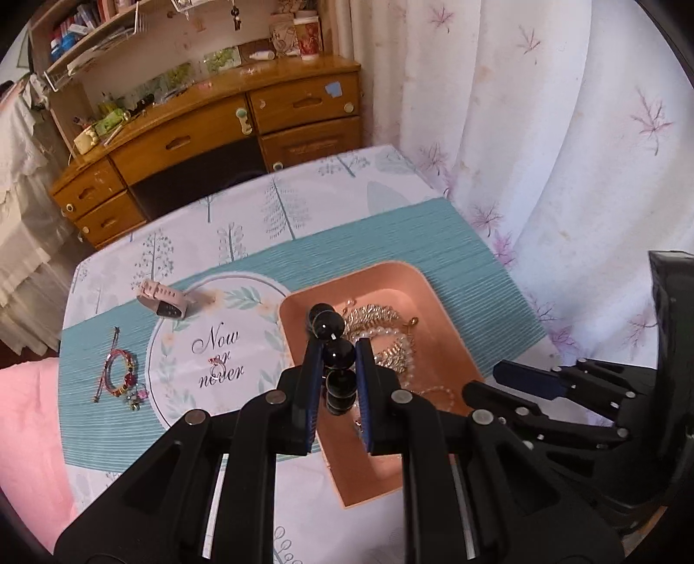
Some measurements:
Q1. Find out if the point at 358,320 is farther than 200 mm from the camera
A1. yes

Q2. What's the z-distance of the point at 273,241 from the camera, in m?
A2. In this image, the depth of the point at 273,241 is roughly 0.320 m.

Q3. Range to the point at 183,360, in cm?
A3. From where the picture was taken, the point at 183,360 is about 23.8 cm away.

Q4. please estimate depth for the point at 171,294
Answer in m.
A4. The point at 171,294 has a depth from the camera of 0.234 m.

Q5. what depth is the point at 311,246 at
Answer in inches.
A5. The distance from the camera to the point at 311,246 is 12.3 in.

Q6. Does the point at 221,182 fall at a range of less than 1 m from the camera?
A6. yes

